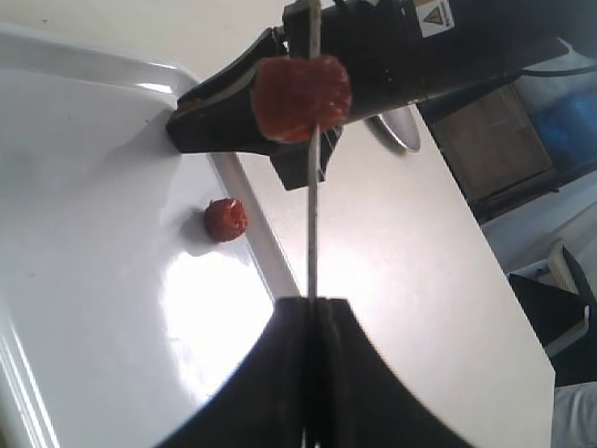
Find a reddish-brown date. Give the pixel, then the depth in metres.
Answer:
[300, 100], 0.115 metres

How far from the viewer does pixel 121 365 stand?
230 millimetres

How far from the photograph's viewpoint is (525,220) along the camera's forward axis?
207.7 centimetres

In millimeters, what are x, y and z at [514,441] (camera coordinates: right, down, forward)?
(229, 230, 591)

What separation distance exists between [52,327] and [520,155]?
358.8 cm

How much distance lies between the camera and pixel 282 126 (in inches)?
4.63

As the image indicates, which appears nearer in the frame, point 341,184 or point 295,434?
point 295,434

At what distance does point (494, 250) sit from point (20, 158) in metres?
2.07

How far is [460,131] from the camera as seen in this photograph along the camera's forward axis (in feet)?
11.61

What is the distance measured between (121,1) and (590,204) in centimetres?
203.9

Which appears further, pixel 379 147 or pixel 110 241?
pixel 379 147

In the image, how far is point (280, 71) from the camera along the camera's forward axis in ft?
0.38

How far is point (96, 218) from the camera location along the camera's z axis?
25.2cm

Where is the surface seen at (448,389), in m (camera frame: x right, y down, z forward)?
(0.136, 0.150, 0.504)

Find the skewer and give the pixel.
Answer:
(311, 228)

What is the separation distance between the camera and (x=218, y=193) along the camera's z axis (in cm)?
33.7

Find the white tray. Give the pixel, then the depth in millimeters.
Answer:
[80,240], 240 millimeters

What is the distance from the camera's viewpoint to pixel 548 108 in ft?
10.93

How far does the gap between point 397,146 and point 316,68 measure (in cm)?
63.4
